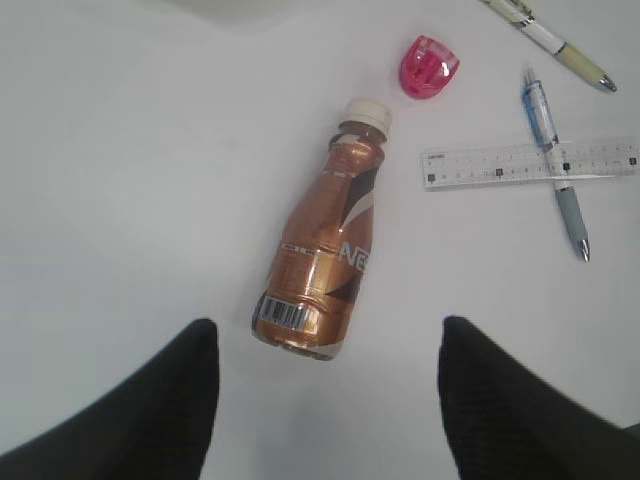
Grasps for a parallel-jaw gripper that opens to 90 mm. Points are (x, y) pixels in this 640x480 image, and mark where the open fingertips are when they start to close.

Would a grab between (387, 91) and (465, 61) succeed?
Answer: Yes

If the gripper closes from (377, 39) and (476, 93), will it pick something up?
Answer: Yes

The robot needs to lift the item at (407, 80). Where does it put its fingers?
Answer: [[391, 46], [453, 98]]

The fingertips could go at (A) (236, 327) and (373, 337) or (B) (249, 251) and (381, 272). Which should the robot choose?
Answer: B

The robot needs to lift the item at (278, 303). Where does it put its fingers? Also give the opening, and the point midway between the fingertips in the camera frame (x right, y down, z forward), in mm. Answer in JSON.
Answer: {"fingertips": [[275, 202], [386, 242]], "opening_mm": 76, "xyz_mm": [7, -1, 316]}

